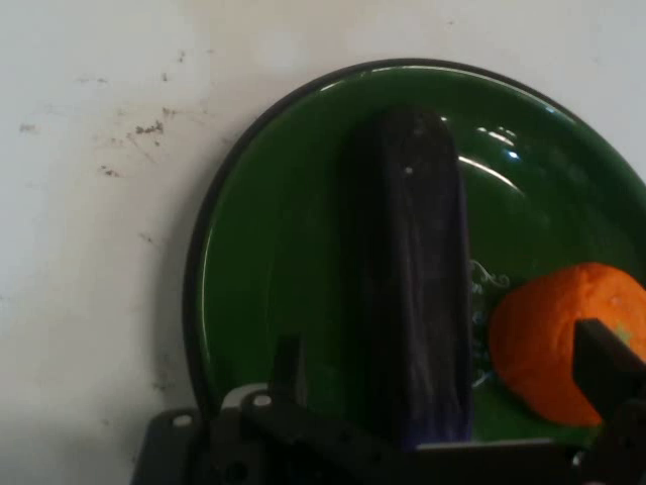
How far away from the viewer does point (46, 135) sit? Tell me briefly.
It's 25.2 centimetres away.
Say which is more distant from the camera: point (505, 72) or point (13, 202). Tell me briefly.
That would be point (505, 72).
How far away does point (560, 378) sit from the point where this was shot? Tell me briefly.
About 22.7 centimetres.
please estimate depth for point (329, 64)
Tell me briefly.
30.4 centimetres from the camera.
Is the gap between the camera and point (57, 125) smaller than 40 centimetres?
Yes
